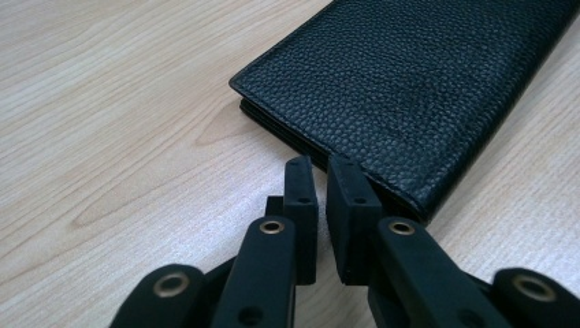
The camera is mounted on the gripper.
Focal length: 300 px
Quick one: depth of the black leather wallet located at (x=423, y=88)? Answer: 4.1 in
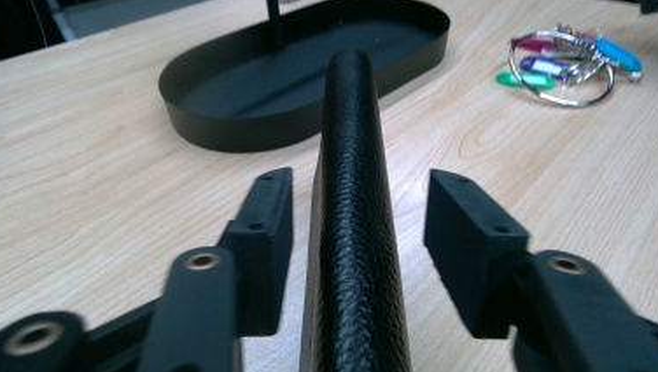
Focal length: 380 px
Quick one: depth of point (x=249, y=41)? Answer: 14.9 in
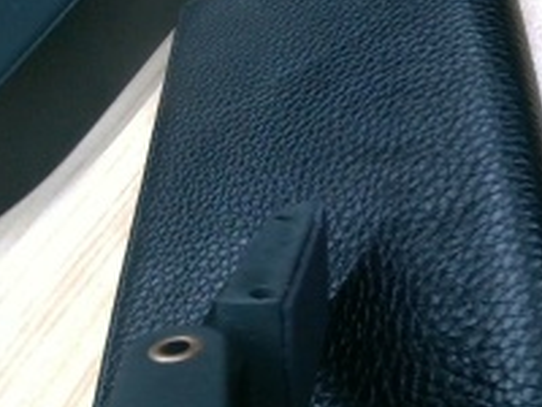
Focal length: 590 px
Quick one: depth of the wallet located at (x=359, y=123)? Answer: 4.6 in
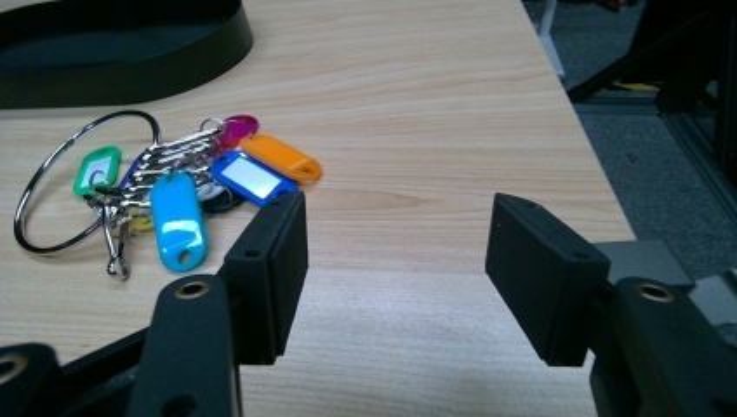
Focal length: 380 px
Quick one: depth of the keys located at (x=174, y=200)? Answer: 6.7 in
